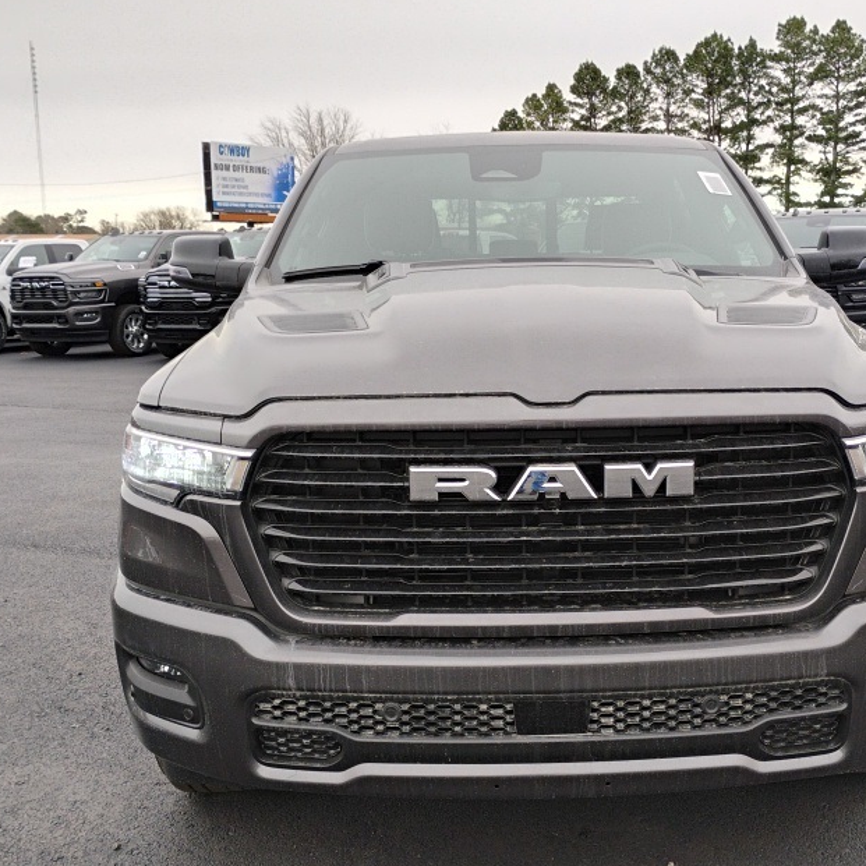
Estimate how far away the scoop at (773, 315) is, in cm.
344.7
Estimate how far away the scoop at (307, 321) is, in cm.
346.4
